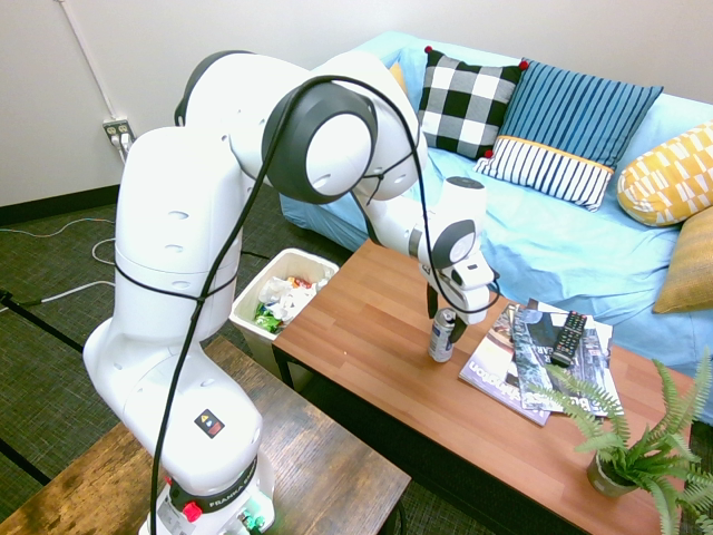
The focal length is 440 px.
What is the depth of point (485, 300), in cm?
80.8
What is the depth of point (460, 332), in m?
0.905
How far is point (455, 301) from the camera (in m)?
0.858
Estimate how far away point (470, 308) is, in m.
0.804
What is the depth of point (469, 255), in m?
0.807
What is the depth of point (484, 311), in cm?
82.0
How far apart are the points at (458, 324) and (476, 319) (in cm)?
6.4
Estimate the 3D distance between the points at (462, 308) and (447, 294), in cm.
5.5
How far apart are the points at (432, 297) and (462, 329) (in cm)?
10.1
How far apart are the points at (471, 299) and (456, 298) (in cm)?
5.6
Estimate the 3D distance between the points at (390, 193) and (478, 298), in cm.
34.1
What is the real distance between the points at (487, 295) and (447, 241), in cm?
17.0
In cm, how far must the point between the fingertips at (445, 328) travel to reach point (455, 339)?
5.1
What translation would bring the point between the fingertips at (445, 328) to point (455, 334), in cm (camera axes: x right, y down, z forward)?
0.8, 0.5, -6.0
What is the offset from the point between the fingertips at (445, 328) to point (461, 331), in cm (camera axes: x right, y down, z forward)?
2.2, -0.1, -5.9
